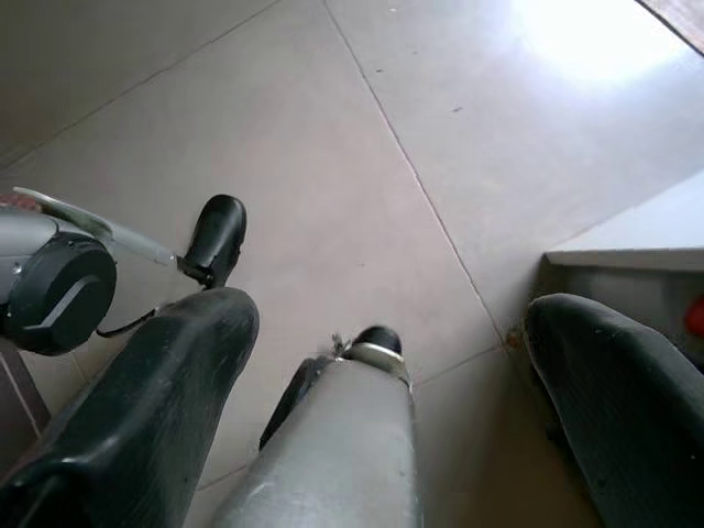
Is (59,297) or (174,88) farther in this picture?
(174,88)

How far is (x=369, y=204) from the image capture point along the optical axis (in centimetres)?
64.2

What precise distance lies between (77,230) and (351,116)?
43.3cm

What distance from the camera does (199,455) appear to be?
0.252ft

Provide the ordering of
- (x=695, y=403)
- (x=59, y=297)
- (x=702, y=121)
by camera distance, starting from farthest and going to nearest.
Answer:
1. (x=702, y=121)
2. (x=59, y=297)
3. (x=695, y=403)

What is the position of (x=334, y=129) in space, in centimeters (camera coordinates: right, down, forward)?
(-2.8, -19.3, 64.6)

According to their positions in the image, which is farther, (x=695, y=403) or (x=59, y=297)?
(x=59, y=297)

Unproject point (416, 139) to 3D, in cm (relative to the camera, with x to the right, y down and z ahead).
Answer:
(9.0, -17.6, 63.7)

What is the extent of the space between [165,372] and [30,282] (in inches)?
10.14

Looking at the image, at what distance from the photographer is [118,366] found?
63mm

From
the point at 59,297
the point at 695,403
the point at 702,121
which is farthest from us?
the point at 702,121

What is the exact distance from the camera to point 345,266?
64.4 cm

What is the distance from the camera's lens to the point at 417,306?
0.64 m

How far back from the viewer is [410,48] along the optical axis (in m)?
0.64

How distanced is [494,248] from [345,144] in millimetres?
262

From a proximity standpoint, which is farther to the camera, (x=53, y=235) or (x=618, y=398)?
(x=53, y=235)

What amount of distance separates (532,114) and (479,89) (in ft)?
0.28

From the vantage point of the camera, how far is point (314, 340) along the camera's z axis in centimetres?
64.9

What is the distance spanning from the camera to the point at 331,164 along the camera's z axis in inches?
25.44

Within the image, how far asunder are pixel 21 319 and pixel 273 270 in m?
0.40

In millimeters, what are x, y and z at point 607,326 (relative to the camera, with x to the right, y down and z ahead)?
(44, 11, 77)

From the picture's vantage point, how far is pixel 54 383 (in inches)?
26.86

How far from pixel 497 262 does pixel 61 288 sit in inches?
20.86
